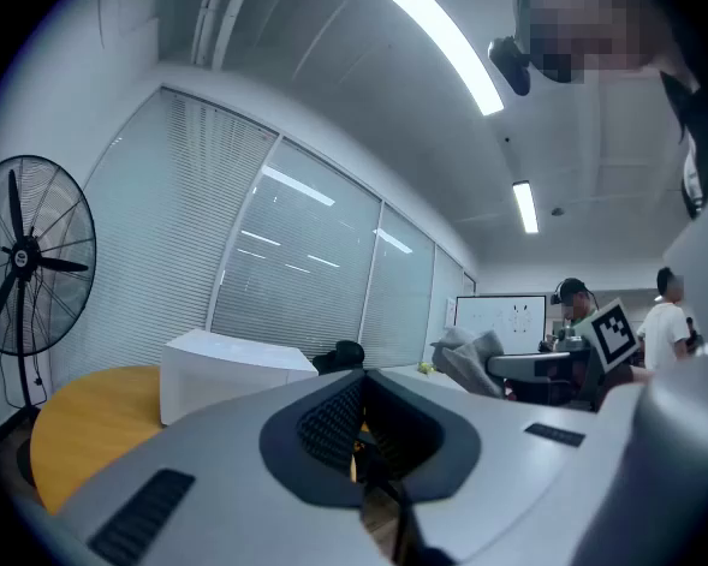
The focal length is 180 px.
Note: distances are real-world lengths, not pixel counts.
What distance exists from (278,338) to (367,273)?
2.886 feet

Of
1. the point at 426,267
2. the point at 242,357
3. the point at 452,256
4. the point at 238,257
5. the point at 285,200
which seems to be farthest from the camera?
the point at 452,256

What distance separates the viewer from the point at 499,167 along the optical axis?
6.439ft

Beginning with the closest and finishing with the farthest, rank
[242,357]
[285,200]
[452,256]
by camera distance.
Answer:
[242,357], [285,200], [452,256]

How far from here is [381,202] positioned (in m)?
1.730

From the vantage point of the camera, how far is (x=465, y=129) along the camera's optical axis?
164.1cm

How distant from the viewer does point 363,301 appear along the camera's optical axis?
1.527 meters

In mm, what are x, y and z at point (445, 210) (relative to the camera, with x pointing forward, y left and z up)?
(2652, -1483, 1184)

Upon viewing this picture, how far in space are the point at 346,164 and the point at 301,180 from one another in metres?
0.534

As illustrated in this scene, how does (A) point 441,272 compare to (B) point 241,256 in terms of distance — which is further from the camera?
(A) point 441,272

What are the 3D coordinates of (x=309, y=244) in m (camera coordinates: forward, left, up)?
(1.254, 0.316, 0.273)

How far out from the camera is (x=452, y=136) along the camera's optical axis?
1.782m

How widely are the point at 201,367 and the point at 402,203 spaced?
216.5 centimetres

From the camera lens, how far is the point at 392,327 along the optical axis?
1720 millimetres

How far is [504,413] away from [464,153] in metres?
3.041

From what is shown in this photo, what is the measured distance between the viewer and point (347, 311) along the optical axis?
1423 millimetres

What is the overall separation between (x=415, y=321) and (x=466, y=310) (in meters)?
0.831

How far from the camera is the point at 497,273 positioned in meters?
3.235

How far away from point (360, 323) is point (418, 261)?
1104mm

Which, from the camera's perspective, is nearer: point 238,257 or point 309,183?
point 238,257

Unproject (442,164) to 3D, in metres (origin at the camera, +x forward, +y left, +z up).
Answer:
(2.210, -1.289, 1.752)

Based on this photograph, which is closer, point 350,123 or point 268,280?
point 268,280

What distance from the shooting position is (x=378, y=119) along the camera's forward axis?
5.701ft
